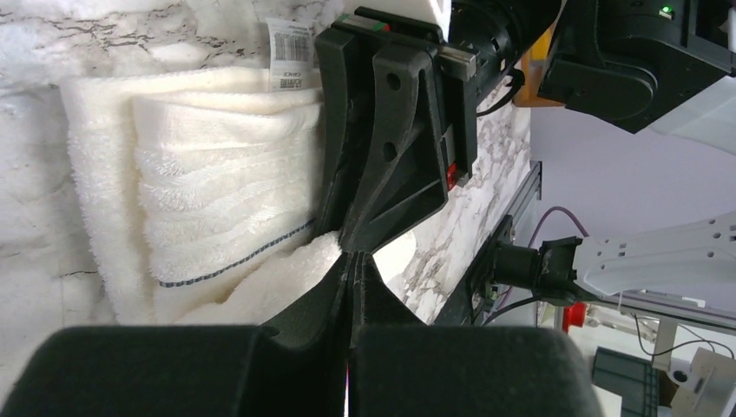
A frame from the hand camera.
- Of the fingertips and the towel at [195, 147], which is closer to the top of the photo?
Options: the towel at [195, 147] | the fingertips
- the towel at [195, 147]
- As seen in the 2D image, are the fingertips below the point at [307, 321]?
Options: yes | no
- no
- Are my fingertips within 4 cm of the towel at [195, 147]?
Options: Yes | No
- No
